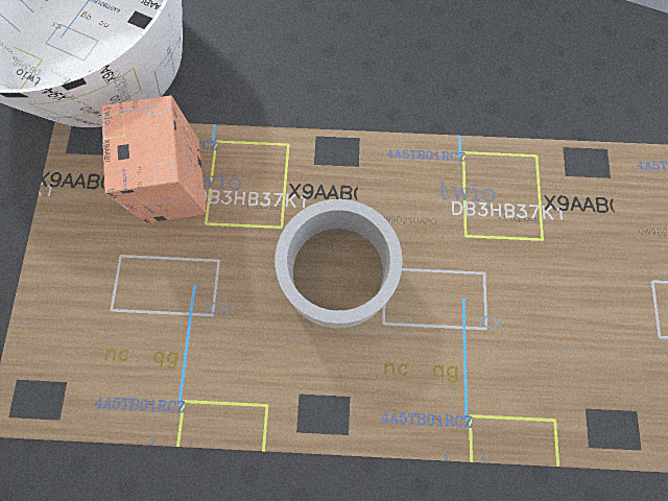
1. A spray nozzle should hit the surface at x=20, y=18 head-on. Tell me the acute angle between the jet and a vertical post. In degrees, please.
70
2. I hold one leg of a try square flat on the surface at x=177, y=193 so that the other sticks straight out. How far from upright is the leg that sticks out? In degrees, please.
90
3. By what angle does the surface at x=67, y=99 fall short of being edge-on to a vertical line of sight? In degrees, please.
15
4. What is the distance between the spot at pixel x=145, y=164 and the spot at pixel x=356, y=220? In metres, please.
0.161
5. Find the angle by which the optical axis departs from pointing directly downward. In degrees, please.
14
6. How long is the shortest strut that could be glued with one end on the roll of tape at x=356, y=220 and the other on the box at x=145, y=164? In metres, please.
0.078
